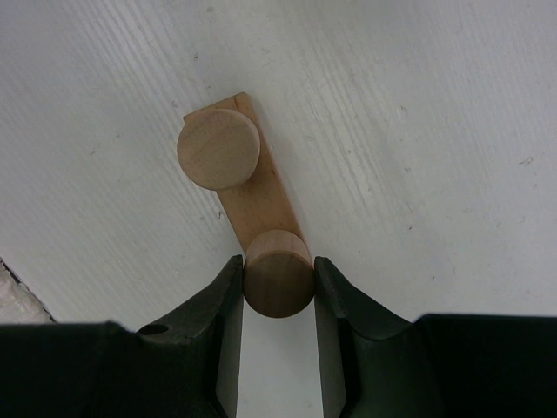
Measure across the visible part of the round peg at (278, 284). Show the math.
Real size ≈ 3.7 cm
Endpoints: (278, 230), (278, 317)
Apparent size = 317 - 230 = 87 px
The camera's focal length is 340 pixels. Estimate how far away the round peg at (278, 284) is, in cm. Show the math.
Distance = focal length × real size / apparent size = 340 × 3.7 / 87 = 14.5 cm
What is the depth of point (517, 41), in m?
0.155
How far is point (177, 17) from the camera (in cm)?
14.7
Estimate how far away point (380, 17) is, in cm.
15.0
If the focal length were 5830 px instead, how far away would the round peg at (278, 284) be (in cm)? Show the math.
Distance = focal length × real size / apparent size = 5830 × 3.7 / 87 = 247.9 cm
